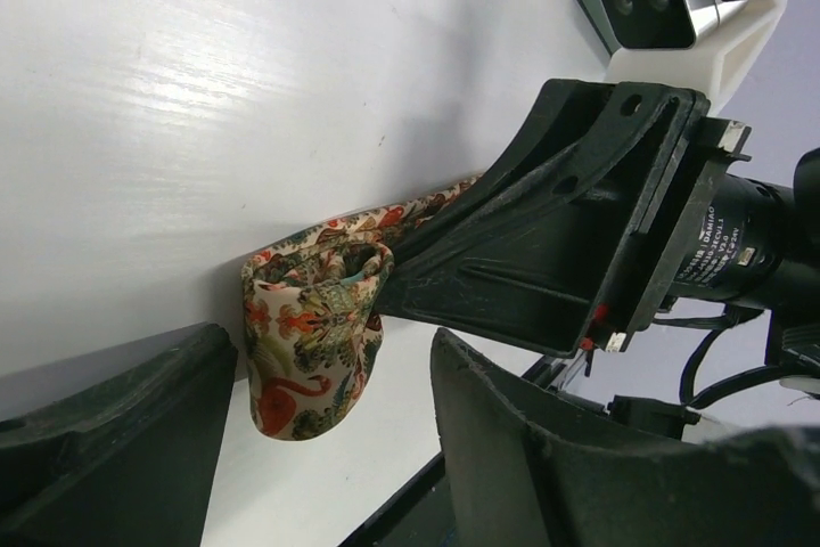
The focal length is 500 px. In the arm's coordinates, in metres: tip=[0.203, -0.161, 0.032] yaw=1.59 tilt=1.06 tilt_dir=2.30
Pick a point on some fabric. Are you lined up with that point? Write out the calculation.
Fabric: pixel (295, 267)
Going straight down, the gripper lands at: (328, 334)
Offset right in the image ~ 0.002 m
Offset up in the image ~ 0.018 m
Image right, in the arm's axes = (cos(yaw), sin(yaw)) = (cos(1.59), sin(1.59)) = (-0.019, 1.000)
Image up, in the arm's axes = (-sin(yaw), cos(yaw)) = (-1.000, -0.019)
Move = offset right * image right + offset up * image up = 0.002 * (-0.019, 1.000) + 0.018 * (-1.000, -0.019) = (-0.018, 0.002) m
Goal = tip + move = (0.203, -0.161) + (-0.018, 0.002) = (0.185, -0.159) m
Distance to move = sqrt((-0.018)**2 + 0.002**2) = 0.018 m
Lined up (within 0.02 m)? 0.018 < 0.02, so yes
